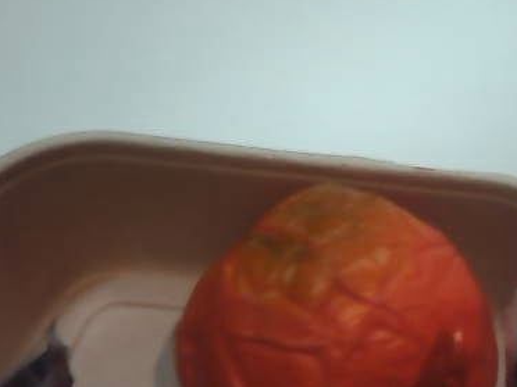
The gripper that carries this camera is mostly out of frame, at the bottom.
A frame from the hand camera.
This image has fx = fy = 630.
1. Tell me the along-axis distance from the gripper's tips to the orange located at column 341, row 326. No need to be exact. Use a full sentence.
Projected onto the approach axis, the distance from the fingertips to the orange located at column 341, row 326 comes to 25 millimeters.
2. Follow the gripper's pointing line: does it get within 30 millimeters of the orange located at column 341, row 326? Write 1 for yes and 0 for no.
1
